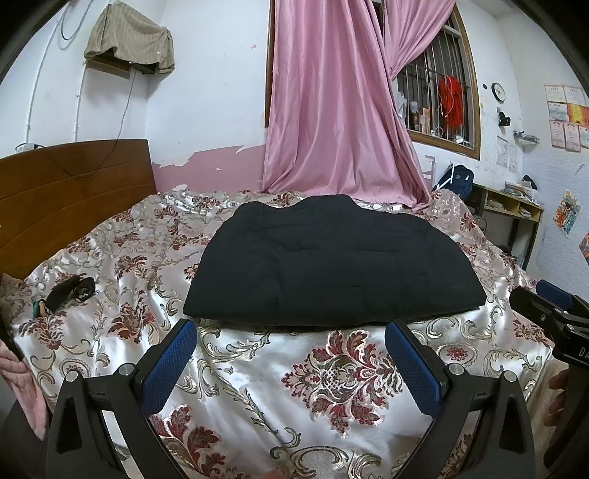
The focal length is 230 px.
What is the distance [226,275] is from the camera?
12.49 inches

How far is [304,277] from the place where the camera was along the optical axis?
312mm

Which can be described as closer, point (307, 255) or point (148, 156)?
point (307, 255)

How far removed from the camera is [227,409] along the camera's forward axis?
204 millimetres

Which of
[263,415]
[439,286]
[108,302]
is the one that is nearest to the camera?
[263,415]

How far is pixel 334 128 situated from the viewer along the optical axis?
109.6cm

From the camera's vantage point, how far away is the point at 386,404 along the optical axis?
204 mm

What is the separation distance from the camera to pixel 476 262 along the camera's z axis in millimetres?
549

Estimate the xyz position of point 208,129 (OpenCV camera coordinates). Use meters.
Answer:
(-0.496, -0.774, 1.148)

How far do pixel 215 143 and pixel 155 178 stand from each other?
0.47 metres

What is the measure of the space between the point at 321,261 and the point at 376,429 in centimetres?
24.6

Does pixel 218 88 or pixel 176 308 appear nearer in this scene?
pixel 176 308

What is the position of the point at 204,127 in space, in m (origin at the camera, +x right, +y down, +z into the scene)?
(-0.518, -0.788, 1.142)

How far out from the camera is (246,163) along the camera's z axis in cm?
123.6

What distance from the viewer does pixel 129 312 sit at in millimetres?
330

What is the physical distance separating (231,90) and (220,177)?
0.56m

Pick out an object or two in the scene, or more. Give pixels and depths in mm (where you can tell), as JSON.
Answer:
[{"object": "pink curtain", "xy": [331, 110], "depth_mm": 1052}, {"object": "wooden headboard", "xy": [74, 192]}, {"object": "shiny floral cover", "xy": [324, 372], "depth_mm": 254}, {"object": "large black garment", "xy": [331, 261], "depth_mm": 344}]

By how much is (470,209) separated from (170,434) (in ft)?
5.31
